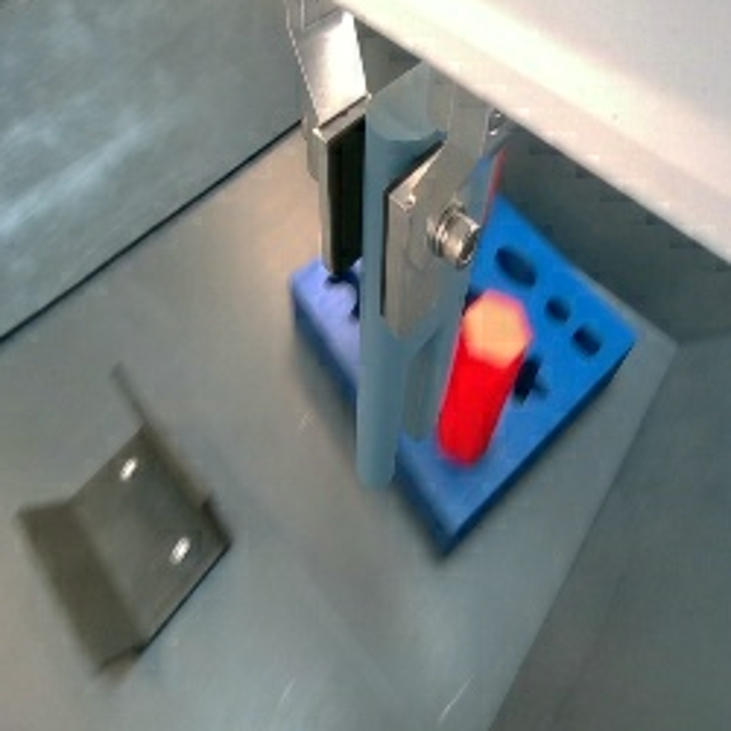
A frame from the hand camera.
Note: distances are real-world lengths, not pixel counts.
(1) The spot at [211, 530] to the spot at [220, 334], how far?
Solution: 0.158 metres
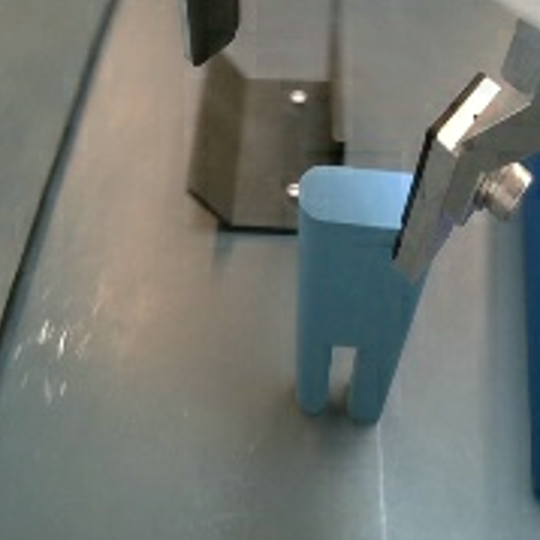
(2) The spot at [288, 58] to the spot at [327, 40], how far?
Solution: 0.042 metres
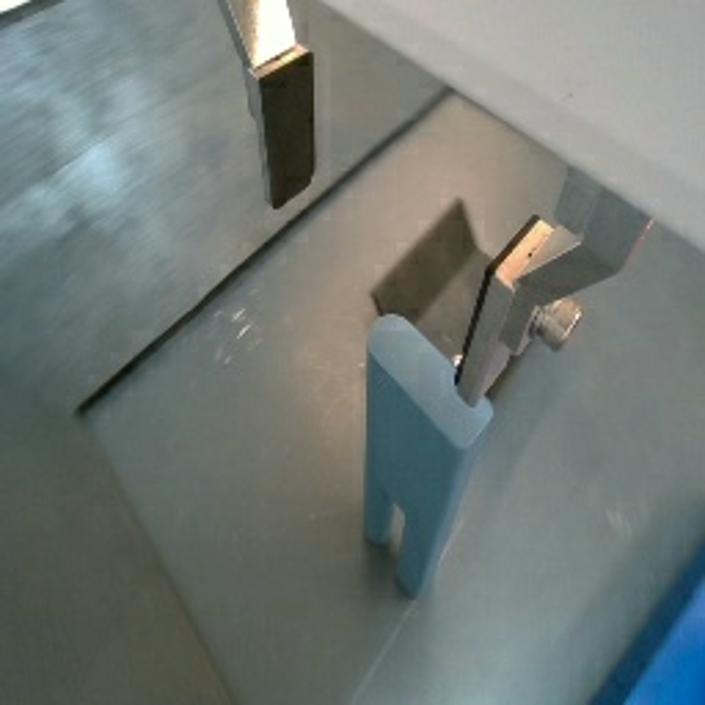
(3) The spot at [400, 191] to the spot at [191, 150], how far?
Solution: 0.206 metres
